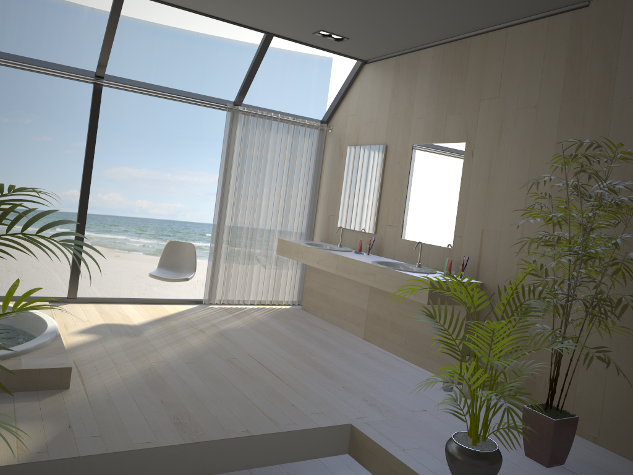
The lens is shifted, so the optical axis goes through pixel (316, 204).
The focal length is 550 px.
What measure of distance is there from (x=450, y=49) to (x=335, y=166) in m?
1.91

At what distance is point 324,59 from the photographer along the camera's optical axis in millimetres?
16357

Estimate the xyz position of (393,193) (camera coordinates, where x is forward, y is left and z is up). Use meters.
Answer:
(5.15, -0.72, 0.11)

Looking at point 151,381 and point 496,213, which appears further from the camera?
point 496,213

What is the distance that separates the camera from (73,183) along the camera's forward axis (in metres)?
14.5

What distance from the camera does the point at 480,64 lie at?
4.37m

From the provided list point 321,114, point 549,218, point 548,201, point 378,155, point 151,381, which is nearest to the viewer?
point 549,218

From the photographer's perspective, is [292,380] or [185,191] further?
[185,191]

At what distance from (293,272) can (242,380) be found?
8.57 ft

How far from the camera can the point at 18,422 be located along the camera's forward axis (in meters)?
2.61

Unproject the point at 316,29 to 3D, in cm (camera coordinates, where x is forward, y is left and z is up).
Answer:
(491, 0, 157)

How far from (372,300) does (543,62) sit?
2473mm

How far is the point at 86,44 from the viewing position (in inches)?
567

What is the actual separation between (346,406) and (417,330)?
1.32 meters

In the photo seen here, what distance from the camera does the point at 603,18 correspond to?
351 cm

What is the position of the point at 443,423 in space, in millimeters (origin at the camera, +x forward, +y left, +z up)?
(3271, -759, -1310)

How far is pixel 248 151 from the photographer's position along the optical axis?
5.79 meters

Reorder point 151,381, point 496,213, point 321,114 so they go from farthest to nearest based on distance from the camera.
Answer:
point 321,114
point 496,213
point 151,381

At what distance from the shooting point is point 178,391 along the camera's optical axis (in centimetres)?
326

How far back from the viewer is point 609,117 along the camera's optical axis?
3.40 metres

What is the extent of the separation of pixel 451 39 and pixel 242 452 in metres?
3.62

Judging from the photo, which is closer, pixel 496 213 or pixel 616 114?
pixel 616 114

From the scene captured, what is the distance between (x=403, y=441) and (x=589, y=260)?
136 cm
